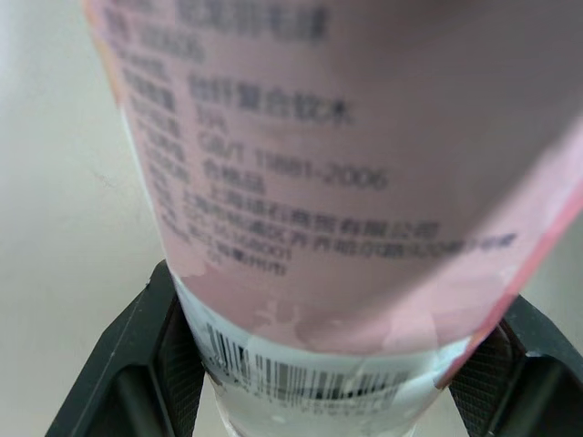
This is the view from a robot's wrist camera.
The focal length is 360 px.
Input: please estimate depth for the point at (x=442, y=382)
Give it in millimetres. Return JSON.
Output: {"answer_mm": 65}
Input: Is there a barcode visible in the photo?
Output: Yes, there is.
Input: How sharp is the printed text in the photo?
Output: The printed text is somewhat blurry, especially toward the top of the photo.
Input: What's the depth to the point at (x=481, y=369)? Give it in millimetres. Return JSON.
Output: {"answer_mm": 66}
Input: what is distance of the tube at (x=345, y=183) to the camera
Give it in millimetres. Return JSON.
Output: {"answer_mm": 40}
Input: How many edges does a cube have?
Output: Twelve edges
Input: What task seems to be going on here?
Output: Gripping or handling a cylindrical container
Input: Which is nearer to us in this shot, the point at (x=318, y=109) or the point at (x=188, y=414)? Return JSON.
Output: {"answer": "point at (x=318, y=109)"}
